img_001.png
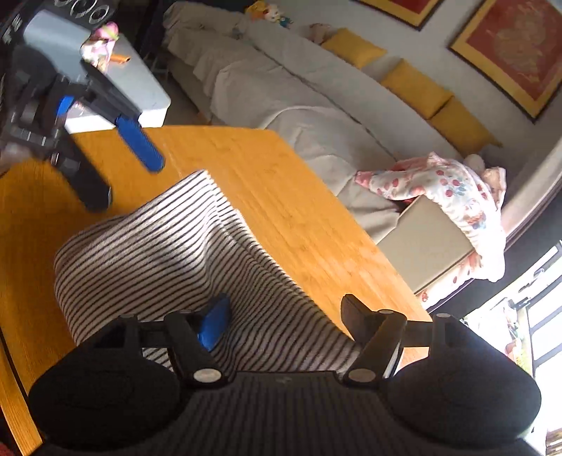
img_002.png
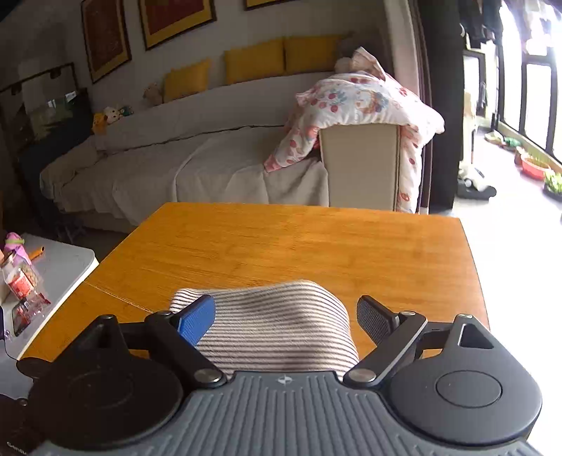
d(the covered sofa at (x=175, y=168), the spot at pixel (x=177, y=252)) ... 31 inches
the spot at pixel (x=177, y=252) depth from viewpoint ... 16 inches
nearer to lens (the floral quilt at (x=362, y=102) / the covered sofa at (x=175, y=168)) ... the floral quilt
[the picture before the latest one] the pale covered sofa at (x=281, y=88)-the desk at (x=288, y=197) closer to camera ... the desk
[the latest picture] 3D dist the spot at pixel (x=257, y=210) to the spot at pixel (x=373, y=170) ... 18 inches
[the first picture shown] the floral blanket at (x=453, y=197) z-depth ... 24 inches
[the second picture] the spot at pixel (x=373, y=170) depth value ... 30 inches
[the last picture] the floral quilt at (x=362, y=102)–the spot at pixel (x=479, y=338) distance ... 27 inches
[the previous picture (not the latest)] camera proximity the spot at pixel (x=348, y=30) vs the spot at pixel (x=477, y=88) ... the spot at pixel (x=477, y=88)
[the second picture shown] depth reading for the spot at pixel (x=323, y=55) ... 46 inches
